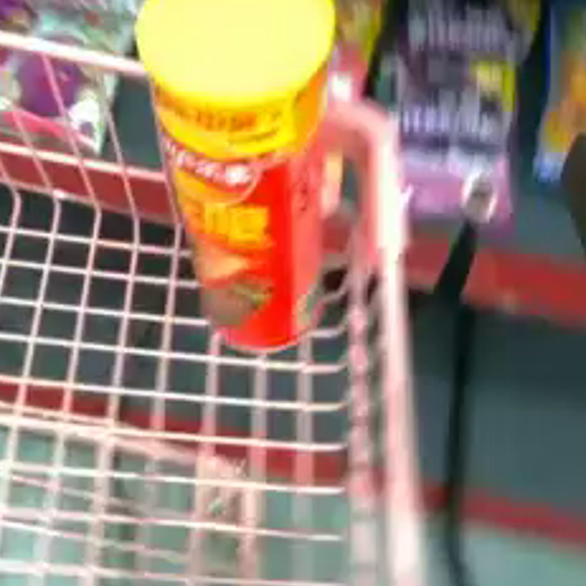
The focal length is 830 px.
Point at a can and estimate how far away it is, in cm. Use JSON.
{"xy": [239, 143], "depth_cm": 30.5}
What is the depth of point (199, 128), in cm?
30.3
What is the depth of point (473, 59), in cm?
69.2
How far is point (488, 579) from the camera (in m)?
0.87
